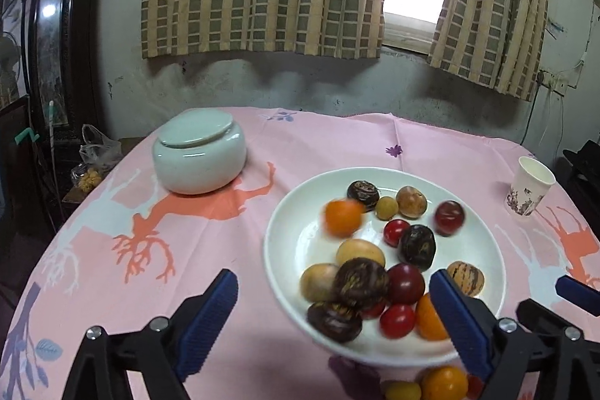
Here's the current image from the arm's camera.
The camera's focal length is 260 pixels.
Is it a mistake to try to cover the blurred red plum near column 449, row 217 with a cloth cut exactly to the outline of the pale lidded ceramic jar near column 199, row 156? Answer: no
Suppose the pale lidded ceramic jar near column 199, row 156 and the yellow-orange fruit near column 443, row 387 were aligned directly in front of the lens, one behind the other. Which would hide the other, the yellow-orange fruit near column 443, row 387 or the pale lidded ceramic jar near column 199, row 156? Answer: the yellow-orange fruit
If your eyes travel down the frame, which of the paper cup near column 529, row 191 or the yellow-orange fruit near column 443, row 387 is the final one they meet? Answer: the yellow-orange fruit
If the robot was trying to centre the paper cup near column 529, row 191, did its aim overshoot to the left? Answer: yes
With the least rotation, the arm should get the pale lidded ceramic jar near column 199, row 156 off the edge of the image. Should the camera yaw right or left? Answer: right
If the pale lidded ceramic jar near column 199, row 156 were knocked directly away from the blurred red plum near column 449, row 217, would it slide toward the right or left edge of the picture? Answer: left
